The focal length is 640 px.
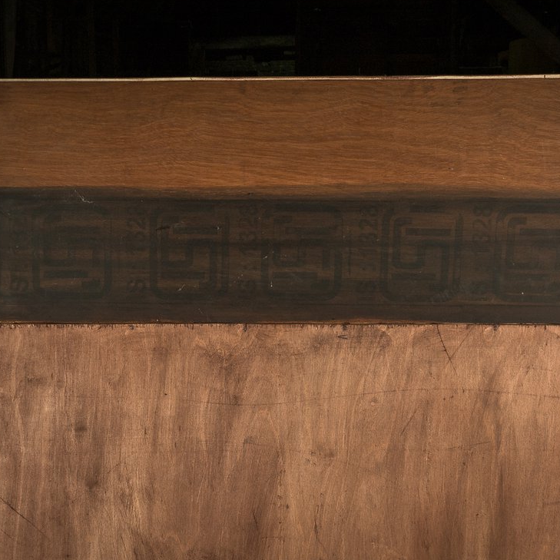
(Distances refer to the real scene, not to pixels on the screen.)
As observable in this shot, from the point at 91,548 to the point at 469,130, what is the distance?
1.17m

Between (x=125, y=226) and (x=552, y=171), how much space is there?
2.86 ft

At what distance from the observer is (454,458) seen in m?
1.34

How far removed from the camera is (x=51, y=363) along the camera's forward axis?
1373 mm

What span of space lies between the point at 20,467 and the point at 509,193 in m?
1.16

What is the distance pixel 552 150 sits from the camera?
126 centimetres

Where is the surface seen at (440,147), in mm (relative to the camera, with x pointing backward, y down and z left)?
(-1270, -265, -322)

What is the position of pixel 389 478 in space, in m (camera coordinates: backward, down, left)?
(-1.35, 0.41, -0.23)

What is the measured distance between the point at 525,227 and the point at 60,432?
1053mm

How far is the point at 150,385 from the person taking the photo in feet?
4.48

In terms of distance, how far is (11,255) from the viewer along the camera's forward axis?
1.35 meters

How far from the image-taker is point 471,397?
1328mm

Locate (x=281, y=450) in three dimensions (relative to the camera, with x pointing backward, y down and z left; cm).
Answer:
(-136, 36, 0)

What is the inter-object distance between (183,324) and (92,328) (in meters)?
0.19

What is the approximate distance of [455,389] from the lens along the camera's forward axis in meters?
1.33

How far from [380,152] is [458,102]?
0.60ft

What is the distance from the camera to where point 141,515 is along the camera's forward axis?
1387mm

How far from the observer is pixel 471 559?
1.35m
